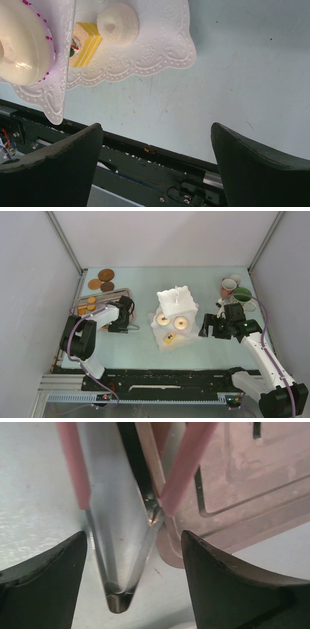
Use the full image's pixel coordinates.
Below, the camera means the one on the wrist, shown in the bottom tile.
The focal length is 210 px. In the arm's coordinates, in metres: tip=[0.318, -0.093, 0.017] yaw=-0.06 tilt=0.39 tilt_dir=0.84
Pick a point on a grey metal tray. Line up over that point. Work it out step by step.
Grey metal tray: at (269, 465)
Going straight down, the gripper lands at: (127, 526)
Error right in the picture ≈ 0.110 m
Error up in the picture ≈ 0.038 m
Picture right, in the arm's axes = (cos(yaw), sin(yaw)) = (cos(-0.06), sin(-0.06)) = (0.998, -0.060)
Picture up, in the arm's axes = (-sin(yaw), cos(yaw)) = (0.060, 0.998)
Move = error right × picture right + error up × picture up = 0.110 × (0.998, -0.060) + 0.038 × (0.060, 0.998) = (0.112, 0.031) m
New position = tip + move = (0.318, -0.093) + (0.112, 0.031) = (0.430, -0.062) m
Distance to move = √(0.112² + 0.031²) = 0.116 m
Lined up already (within 0.02 m)? 0.116 ≥ 0.02, so no
